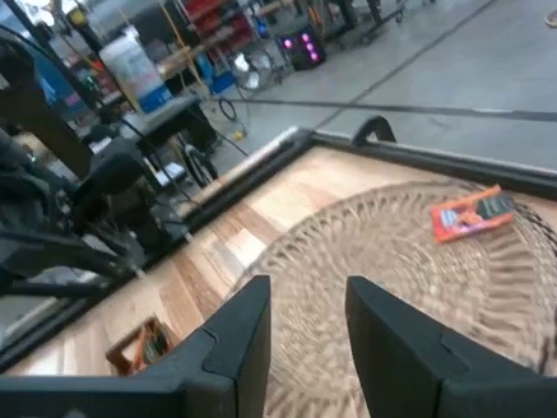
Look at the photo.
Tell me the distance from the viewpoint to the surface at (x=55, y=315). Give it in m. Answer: 0.732
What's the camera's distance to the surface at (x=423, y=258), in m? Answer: 0.437
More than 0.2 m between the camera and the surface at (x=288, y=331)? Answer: yes
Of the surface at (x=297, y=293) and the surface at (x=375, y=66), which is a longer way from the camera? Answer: surface at (x=375, y=66)
